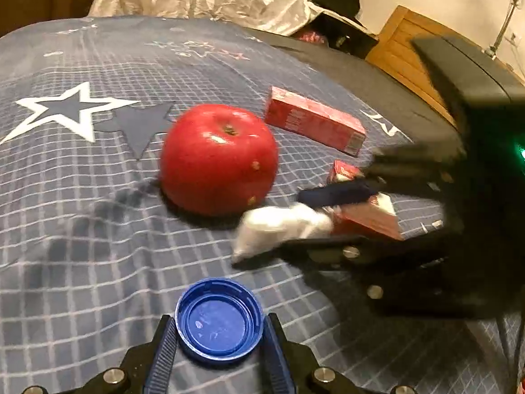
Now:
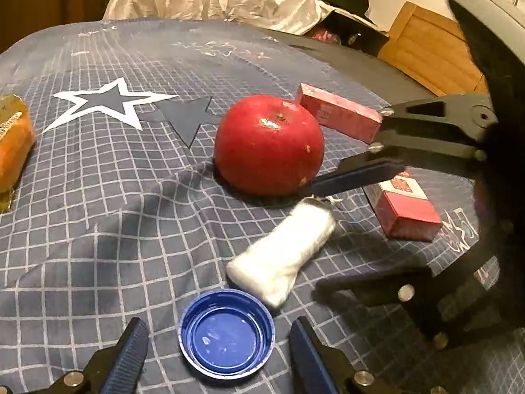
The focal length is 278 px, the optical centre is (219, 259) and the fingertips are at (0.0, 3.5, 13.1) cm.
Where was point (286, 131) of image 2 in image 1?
[232, 146]
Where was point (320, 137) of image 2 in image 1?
[274, 150]
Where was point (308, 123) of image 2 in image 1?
[258, 136]
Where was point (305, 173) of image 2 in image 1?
[254, 191]
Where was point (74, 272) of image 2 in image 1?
[3, 302]
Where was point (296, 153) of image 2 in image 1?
[243, 170]
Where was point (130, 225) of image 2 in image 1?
[59, 251]
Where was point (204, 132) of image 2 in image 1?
[158, 142]
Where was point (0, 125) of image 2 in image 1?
out of view
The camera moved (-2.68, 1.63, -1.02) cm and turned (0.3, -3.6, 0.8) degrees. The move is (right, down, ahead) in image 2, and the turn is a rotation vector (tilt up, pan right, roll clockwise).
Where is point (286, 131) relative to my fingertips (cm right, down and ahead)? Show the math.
Match in image 1: (232, 146)
Lens distortion: too large to triangulate
Depth ≈ 15.9 cm
Right of the camera ≈ 4.2 cm
Down from the camera ≈ -8.1 cm
Offset = (right, down, depth) − fingertips = (4.2, -8.1, 15.9) − (0.0, 3.5, 13.1) = (4.2, -11.6, 2.8) cm
Between the fingers? no
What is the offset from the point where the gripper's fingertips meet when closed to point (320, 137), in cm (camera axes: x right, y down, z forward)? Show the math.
Match in image 1: (274, 150)
Lens distortion: too large to triangulate
Depth ≈ 17.0 cm
Right of the camera ≈ 7.0 cm
Down from the camera ≈ -8.5 cm
Offset = (right, down, depth) − fingertips = (7.0, -8.5, 17.0) − (0.0, 3.5, 13.1) = (7.0, -12.0, 3.9) cm
Between the fingers? no
